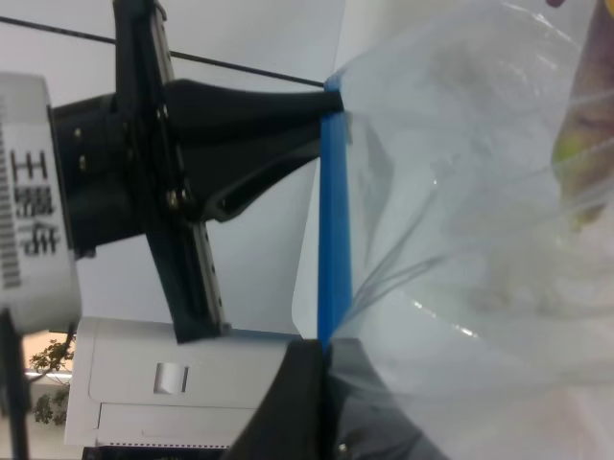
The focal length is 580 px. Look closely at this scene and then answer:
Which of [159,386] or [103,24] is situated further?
[159,386]

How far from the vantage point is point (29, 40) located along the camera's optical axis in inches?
28.50

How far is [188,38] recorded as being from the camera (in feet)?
2.491

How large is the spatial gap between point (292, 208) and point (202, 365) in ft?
2.292

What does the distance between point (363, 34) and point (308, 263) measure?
0.992ft

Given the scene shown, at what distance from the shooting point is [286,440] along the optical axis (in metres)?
0.081

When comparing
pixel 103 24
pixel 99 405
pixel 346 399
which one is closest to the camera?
pixel 346 399

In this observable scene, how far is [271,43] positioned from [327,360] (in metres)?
0.737

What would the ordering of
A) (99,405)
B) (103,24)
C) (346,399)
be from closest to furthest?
(346,399), (103,24), (99,405)

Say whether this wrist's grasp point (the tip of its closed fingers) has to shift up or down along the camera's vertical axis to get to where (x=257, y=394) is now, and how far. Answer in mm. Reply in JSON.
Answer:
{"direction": "down", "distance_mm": 378}

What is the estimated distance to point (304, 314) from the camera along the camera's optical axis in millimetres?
777

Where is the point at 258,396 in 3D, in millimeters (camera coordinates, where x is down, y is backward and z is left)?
(414, -1479, 118)

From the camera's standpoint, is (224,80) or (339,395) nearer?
(339,395)

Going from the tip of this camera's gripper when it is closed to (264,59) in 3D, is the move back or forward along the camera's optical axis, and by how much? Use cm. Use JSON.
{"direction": "forward", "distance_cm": 66.9}

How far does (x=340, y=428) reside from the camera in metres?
0.091

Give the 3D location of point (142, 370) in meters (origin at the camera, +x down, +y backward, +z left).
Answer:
(0.324, -1.381, 0.386)

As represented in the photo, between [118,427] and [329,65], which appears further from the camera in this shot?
[118,427]

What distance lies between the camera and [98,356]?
4.404ft

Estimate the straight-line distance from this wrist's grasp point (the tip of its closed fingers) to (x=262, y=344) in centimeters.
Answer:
133.2

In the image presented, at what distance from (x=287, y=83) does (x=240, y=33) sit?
9.1cm

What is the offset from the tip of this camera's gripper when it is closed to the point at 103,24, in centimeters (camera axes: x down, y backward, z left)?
(-29.4, -61.4, 25.8)

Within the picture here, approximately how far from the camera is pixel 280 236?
2.877 ft

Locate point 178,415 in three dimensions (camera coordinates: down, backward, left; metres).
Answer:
(0.453, -1.452, 0.314)

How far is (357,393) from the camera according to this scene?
0.306 feet

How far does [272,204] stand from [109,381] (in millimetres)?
767

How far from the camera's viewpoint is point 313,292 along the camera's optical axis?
75.5 cm

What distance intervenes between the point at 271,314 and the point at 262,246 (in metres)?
0.123
